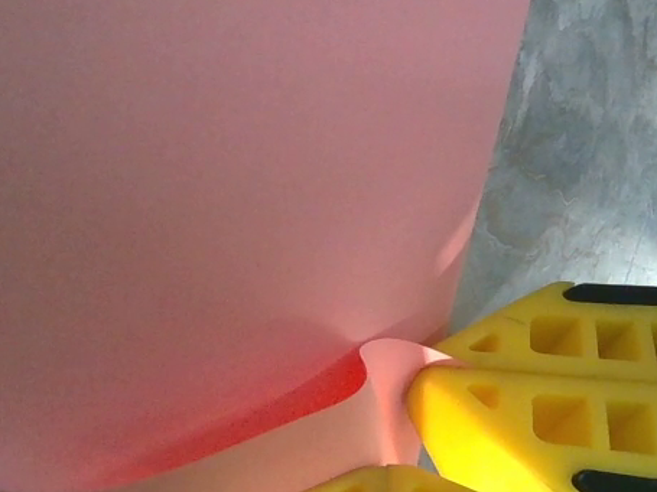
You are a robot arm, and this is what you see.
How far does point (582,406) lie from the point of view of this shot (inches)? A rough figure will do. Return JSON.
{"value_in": 4}
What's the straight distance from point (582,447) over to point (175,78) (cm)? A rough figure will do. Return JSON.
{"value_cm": 9}
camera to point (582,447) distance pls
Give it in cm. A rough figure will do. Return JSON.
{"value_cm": 9}
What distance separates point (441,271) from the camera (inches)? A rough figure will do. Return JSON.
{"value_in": 5}
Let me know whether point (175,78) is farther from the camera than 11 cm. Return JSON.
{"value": false}
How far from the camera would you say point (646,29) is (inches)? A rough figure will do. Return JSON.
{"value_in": 7}
